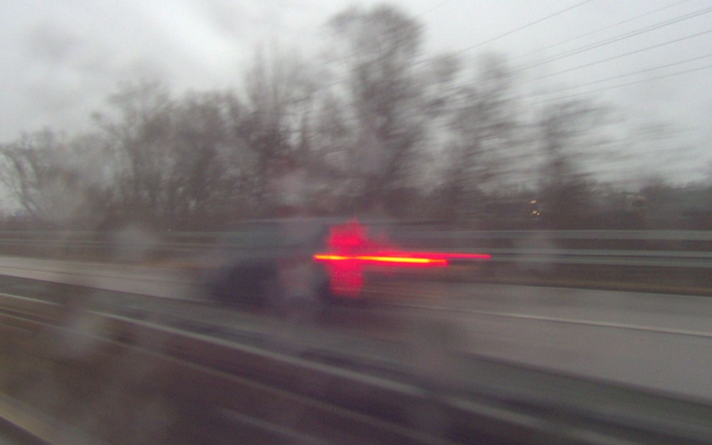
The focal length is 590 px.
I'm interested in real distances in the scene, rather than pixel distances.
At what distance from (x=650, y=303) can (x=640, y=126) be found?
6765 mm

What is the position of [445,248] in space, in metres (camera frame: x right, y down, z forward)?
(1.00, 0.28, 6.71)

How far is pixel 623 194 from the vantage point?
1594 cm

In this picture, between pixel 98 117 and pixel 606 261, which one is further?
pixel 98 117

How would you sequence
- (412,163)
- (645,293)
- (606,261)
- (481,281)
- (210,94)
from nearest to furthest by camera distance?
(481,281) < (645,293) < (606,261) < (412,163) < (210,94)

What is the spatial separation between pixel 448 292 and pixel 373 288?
39.7 inches

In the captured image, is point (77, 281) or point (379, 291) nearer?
point (379, 291)

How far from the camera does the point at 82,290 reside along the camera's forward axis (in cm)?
1293

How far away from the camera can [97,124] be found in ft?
160

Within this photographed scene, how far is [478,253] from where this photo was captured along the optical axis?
652 cm

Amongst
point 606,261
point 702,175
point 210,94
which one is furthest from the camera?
point 210,94

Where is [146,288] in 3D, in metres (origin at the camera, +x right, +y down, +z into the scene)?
(-4.77, 1.47, 13.35)

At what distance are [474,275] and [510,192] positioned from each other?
48.0 ft

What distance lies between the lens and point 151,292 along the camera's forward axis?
41.6 feet

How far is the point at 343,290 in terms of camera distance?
750cm

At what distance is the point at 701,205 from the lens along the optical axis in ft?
49.7

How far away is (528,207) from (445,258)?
1206 centimetres

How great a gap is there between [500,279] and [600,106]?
11.2 metres

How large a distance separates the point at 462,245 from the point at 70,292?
9589mm

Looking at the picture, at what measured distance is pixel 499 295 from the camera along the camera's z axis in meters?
6.49

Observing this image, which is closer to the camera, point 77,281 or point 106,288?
point 106,288

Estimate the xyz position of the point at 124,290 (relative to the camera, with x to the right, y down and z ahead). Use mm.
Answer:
(-5154, 1477, 13047)

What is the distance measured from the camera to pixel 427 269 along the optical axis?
6.81 m
